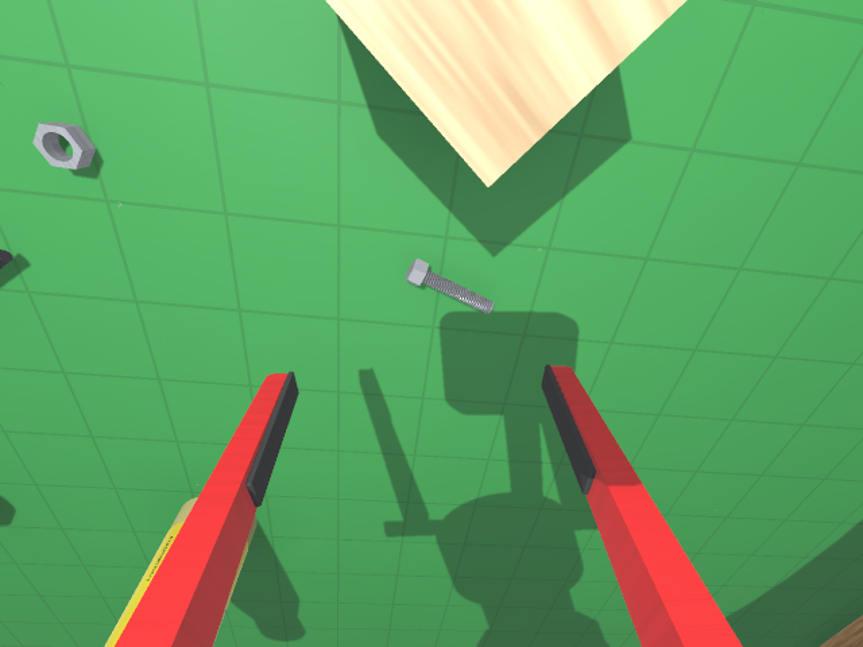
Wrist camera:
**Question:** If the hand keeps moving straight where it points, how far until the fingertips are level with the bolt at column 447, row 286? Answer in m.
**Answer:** 0.06 m.

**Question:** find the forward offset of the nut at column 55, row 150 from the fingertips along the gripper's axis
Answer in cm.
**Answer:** 6 cm.

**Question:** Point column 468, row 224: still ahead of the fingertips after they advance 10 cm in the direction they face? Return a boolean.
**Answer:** False

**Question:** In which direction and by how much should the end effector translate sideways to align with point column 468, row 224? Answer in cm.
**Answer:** Right: 2 cm.

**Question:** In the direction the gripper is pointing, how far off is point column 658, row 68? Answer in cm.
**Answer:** 7 cm.

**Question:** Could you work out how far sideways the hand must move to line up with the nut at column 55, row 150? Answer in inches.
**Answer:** Left: 5 in.

